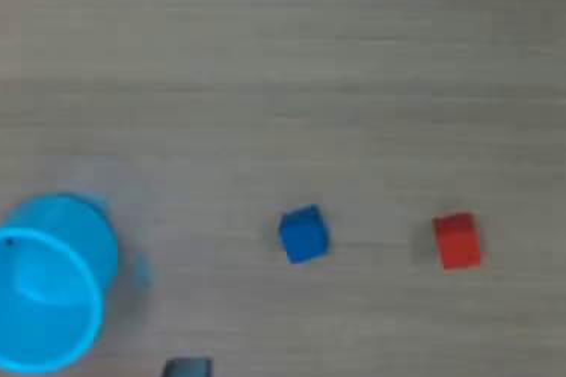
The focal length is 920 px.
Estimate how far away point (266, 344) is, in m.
0.652
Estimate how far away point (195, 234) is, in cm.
63.3
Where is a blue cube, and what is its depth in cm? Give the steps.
Pixel: (305, 239)
Opposite edges: (296, 210), (312, 259)
Size in pixels = √((312 - 296)² + (259 - 210)²) = 52 px
Actual size ≈ 3.4 cm
Depth = focal length × actual size / size in pixels = 920 × 3.4 / 52 = 60.2 cm
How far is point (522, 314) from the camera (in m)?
0.630
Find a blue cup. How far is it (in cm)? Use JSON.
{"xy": [26, 285], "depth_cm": 64.5}
